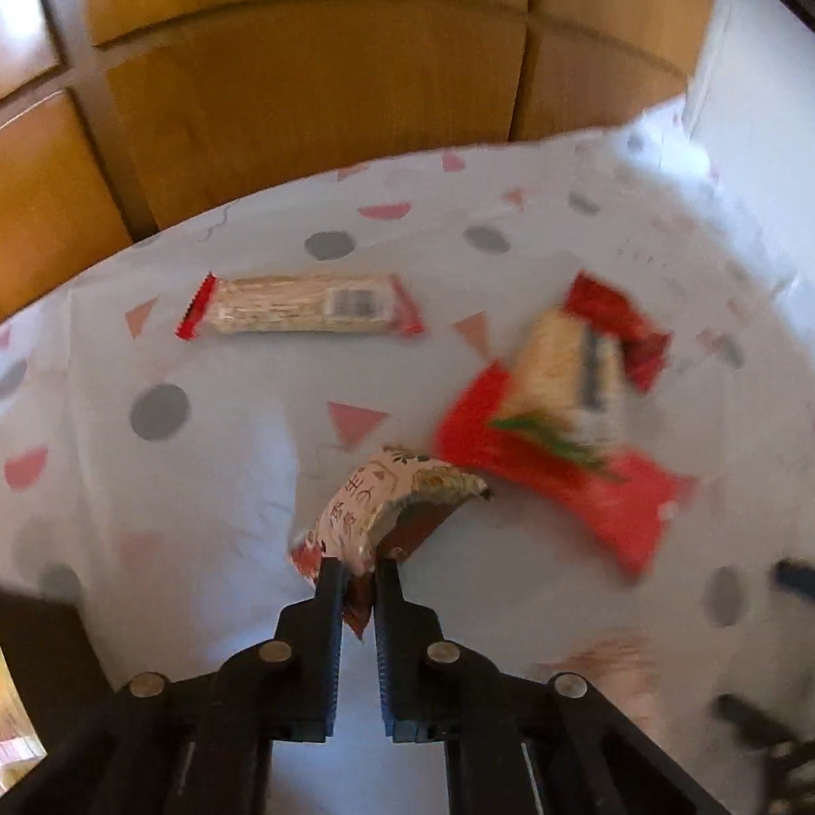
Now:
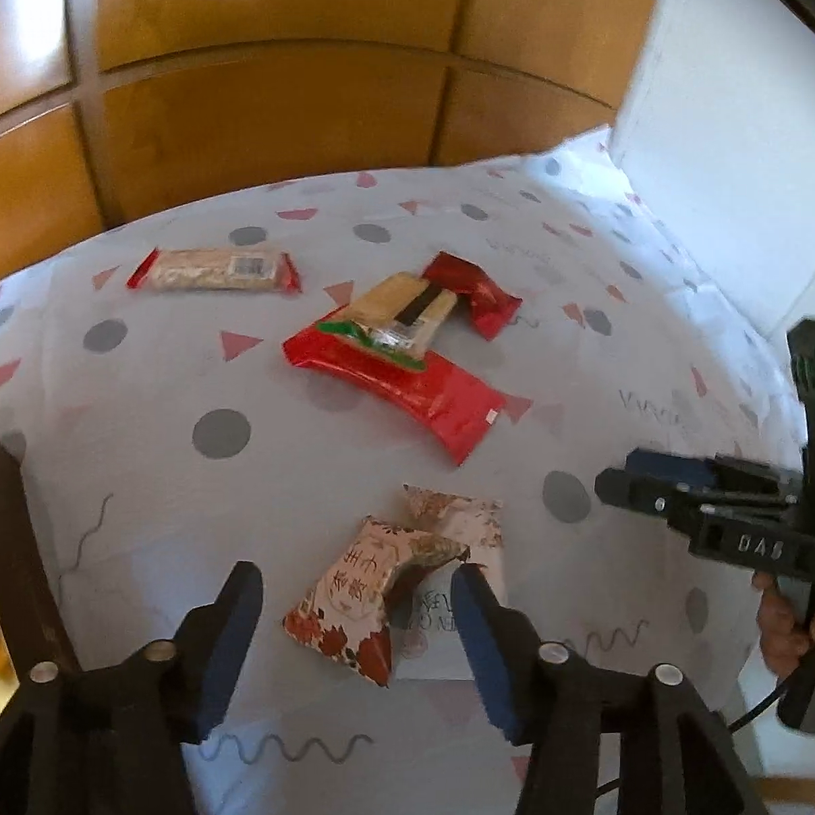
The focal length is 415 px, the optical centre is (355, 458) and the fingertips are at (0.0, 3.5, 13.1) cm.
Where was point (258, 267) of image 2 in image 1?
[367, 304]
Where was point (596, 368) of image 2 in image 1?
[740, 419]
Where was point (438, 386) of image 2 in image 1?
[613, 480]
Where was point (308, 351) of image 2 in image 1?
[467, 447]
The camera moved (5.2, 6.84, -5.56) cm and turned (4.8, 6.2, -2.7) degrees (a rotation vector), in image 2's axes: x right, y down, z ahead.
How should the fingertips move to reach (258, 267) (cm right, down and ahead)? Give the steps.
Same point in image 1: (367, 304)
Lens distortion: too large to triangulate
Depth by eye ≈ 24.6 cm
Right of the camera ≈ -6.3 cm
Down from the camera ≈ -12.5 cm
From the fingertips = (right, down, depth) - fingertips = (-6.3, -12.5, 24.6) - (0.0, 3.5, 13.1) = (-6.3, -16.0, 11.5) cm
Between the fingers? no
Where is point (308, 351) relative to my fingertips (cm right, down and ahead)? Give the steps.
Same point in image 1: (467, 447)
Lens distortion: small
With the camera's turn undone = (467, 447) rotated by (-4.8, -6.2, 2.7) degrees = (420, 486)
Parallax in y = 486 - 351 = 135 px
Pixels from centre = 486 - 458 = 28 px
Depth = (focal length × move down - pixels from centre × move ahead) / parallax = (415 × 6.84 - 28 × (-5.56)) / 135 = (2838.6 - (-155.68)) / 135 = 2994.28 / 135 = 22.2 cm
Right of the camera ≈ -2.6 cm
Down from the camera ≈ -5.9 cm
From the fingertips = (right, down, depth) - fingertips = (-2.6, -5.9, 22.2) - (0.0, 3.5, 13.1) = (-2.6, -9.4, 9.1) cm
Between the fingers? no
